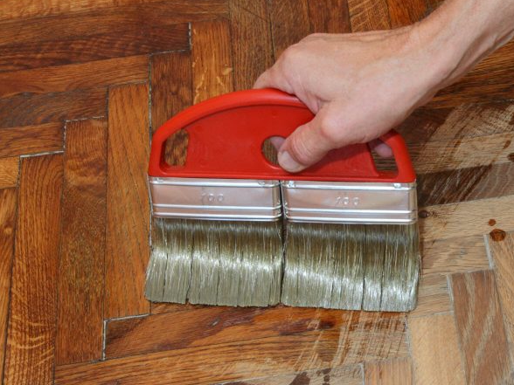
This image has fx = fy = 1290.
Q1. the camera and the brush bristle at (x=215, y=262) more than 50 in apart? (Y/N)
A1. N

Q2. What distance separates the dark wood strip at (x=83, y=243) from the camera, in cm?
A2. 105.5 cm

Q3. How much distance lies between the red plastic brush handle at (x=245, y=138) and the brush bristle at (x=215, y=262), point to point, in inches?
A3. 4.8 in

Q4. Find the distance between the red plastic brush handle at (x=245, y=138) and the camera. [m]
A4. 0.963 m

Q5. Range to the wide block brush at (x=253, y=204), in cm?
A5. 99.7 cm

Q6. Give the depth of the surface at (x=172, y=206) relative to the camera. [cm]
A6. 99.9 cm

